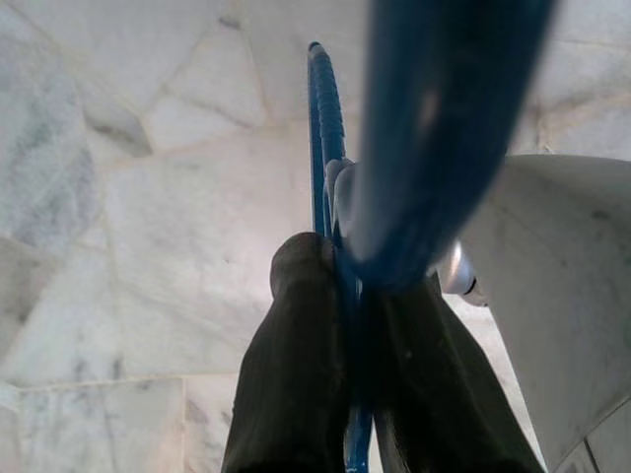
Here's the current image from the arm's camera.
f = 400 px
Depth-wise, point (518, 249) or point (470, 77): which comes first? Point (470, 77)
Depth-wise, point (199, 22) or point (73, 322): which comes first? Point (199, 22)
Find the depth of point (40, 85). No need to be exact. 659 millimeters
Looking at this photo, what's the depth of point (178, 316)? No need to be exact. 720 millimeters
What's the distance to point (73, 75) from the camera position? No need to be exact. 648 millimeters
